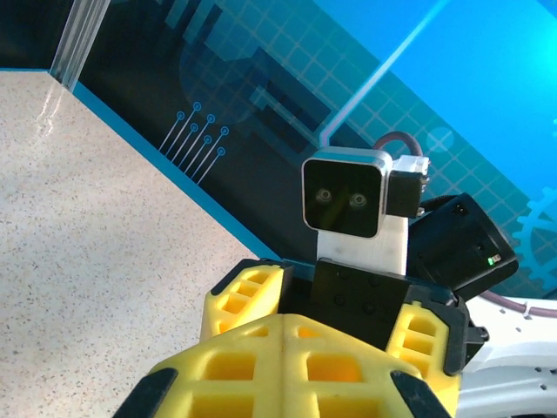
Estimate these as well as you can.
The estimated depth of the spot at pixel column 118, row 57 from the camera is 683 millimetres.
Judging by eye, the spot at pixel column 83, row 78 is 724 millimetres from the camera.
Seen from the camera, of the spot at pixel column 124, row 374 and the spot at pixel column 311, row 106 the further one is the spot at pixel column 311, row 106.
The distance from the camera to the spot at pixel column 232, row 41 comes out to 613 millimetres.
